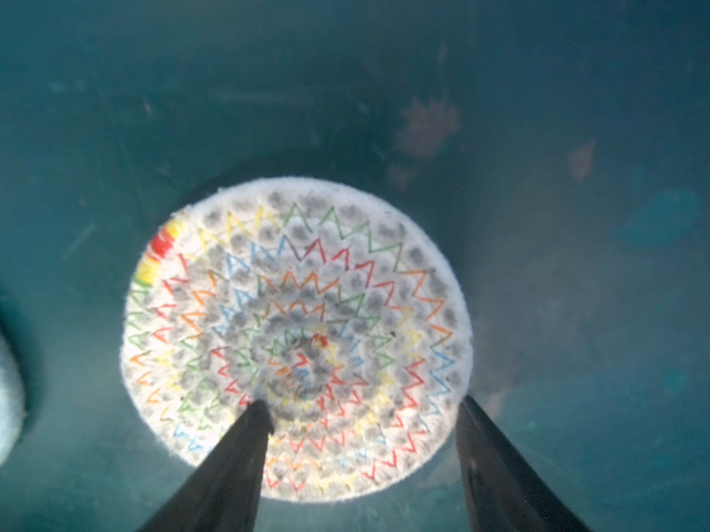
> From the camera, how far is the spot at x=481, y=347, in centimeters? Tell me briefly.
Maybe 9.7 centimeters.
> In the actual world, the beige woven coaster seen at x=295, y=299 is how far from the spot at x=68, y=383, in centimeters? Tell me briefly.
roughly 8.8 centimeters
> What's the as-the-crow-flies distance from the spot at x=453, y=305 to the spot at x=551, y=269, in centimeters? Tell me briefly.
Roughly 3.1 centimeters.
